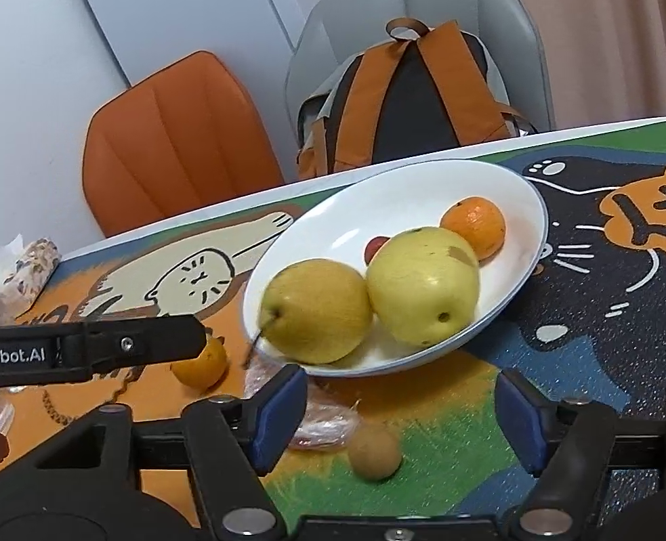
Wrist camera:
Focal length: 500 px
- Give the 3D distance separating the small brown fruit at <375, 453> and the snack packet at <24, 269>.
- It's about 69.2cm.
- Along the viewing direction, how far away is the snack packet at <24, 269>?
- The camera is 69.2cm from the snack packet at <24, 269>.
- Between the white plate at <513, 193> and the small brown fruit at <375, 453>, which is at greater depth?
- It would be the white plate.
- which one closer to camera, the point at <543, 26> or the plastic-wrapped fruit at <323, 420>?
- It looks like the plastic-wrapped fruit at <323, 420> is nearer.
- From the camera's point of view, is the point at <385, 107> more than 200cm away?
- No
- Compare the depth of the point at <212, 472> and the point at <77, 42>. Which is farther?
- the point at <77, 42>
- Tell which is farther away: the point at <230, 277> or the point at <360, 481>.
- Farther: the point at <230, 277>
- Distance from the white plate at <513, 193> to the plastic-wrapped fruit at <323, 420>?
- Approximately 18.9cm.
